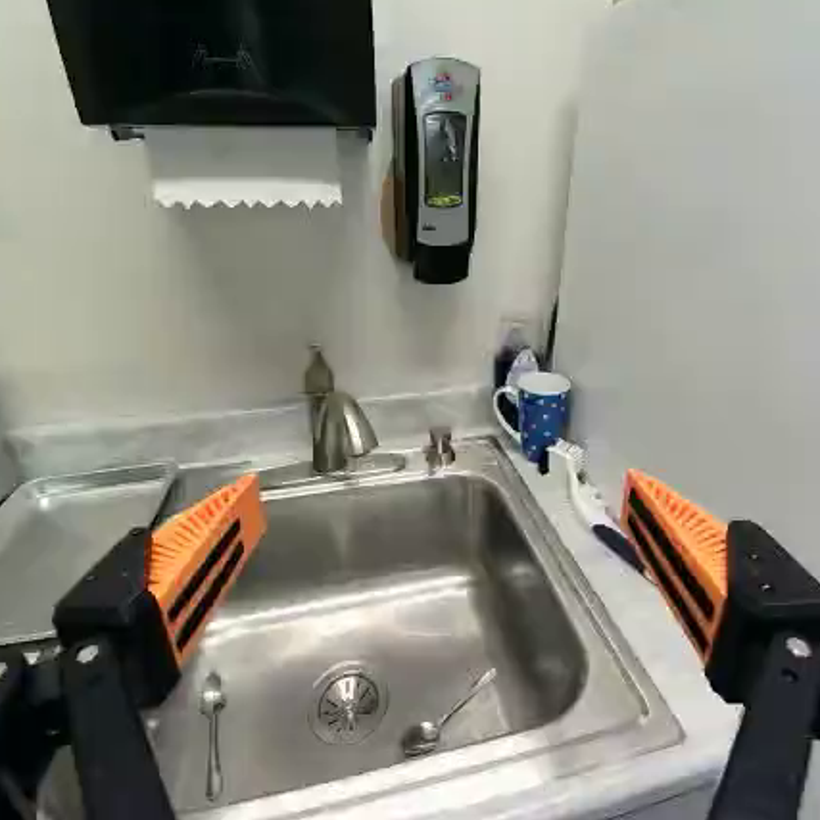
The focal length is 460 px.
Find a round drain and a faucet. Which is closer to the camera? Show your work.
Round drain: at (350, 705), depth ~ 61.5 cm
Faucet: at (340, 433), depth ~ 53.2 cm
Depths: 53.2 < 61.5
Closer to the camera: faucet
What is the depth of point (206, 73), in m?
0.42
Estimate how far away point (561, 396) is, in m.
0.72
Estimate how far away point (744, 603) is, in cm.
11.0
